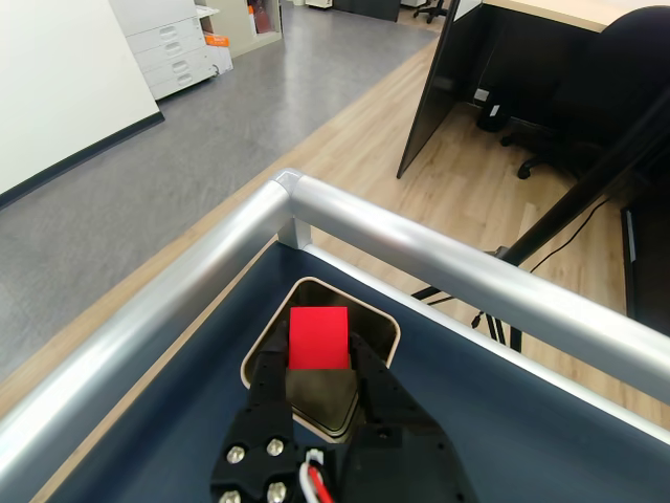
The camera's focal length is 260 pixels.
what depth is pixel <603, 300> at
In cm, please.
96.8

